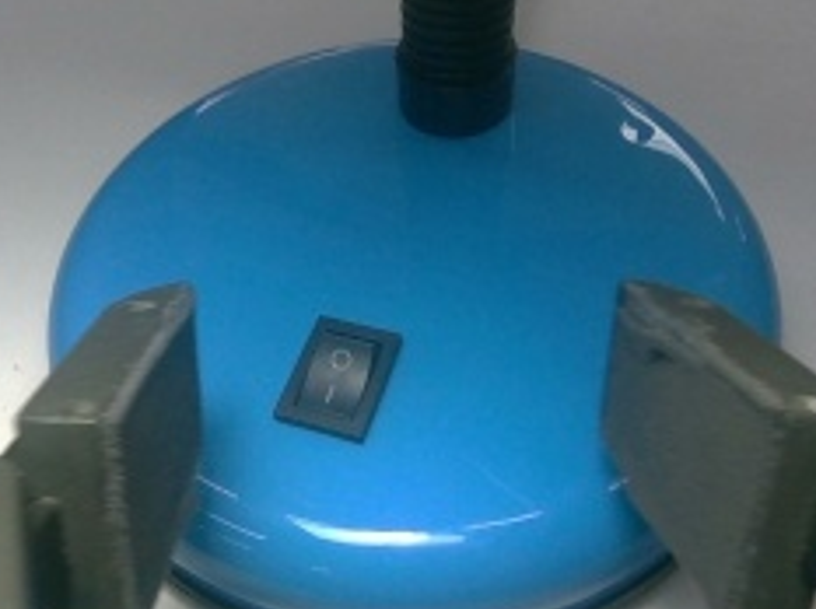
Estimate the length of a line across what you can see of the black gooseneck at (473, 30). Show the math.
True size ≈ 2.1 cm
Opposite edges: (405, 29), (513, 32)
Size in pixels = sqrt((513 - 405)^2 + (32 - 29)^2) = 108 px
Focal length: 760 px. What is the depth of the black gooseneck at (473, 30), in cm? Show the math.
Distance = focal length * true size / size in pixels = 760 * 2.1 / 108 = 14.8 cm
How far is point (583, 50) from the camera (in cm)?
21.4
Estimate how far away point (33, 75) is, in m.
0.224
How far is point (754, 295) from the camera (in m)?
0.133
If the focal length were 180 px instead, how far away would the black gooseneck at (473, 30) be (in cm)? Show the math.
Distance = focal length * true size / size in pixels = 180 * 2.1 / 108 = 3.5 cm
